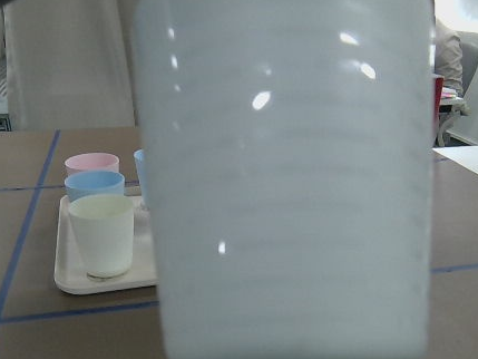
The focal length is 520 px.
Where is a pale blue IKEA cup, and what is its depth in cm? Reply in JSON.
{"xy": [95, 182], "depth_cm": 70.5}
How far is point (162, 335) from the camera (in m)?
0.526
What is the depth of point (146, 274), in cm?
63.0
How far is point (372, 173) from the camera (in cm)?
14.2
